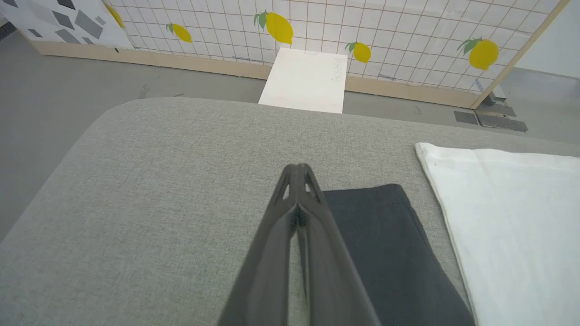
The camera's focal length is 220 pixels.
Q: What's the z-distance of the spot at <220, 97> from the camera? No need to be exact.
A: ~0.77 m.
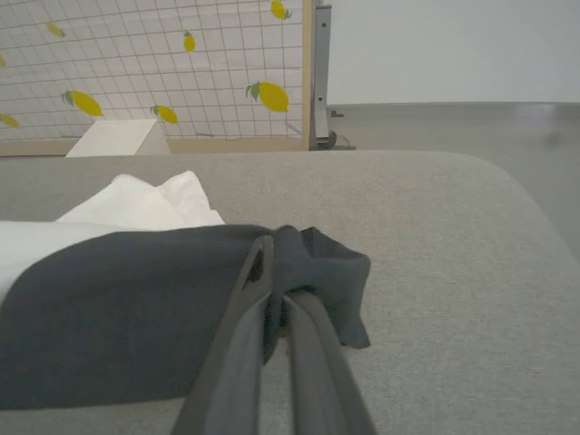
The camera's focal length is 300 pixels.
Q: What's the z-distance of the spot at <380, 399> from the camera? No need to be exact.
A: ~0.23 m.
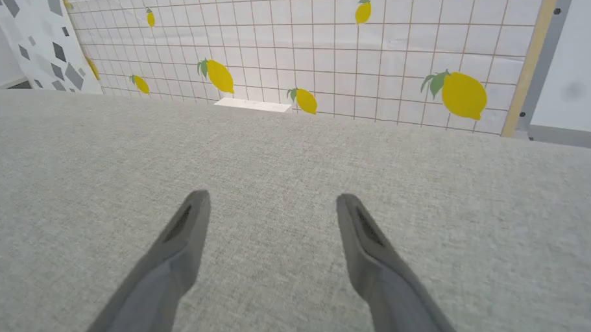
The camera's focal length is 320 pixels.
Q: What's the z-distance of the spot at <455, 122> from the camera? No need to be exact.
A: ~0.65 m.
